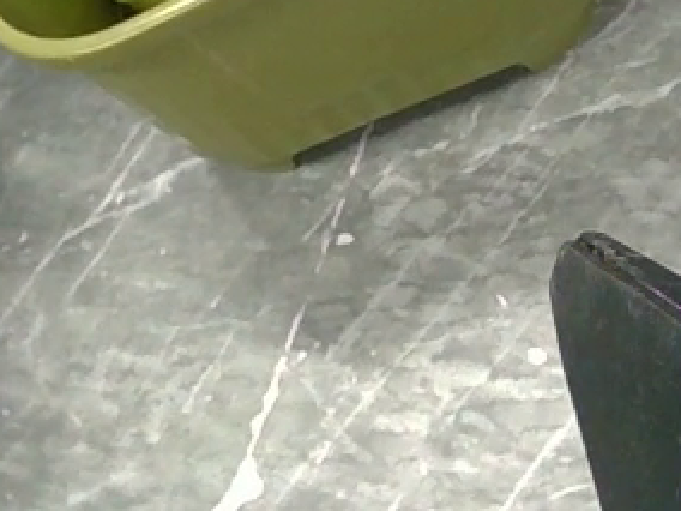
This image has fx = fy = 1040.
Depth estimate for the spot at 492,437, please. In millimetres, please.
457 mm

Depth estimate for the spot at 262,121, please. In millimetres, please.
482 mm

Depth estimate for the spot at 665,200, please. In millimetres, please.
462 mm

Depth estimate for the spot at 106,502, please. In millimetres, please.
519 mm

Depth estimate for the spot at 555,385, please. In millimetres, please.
453 mm

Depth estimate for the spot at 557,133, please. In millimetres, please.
493 mm

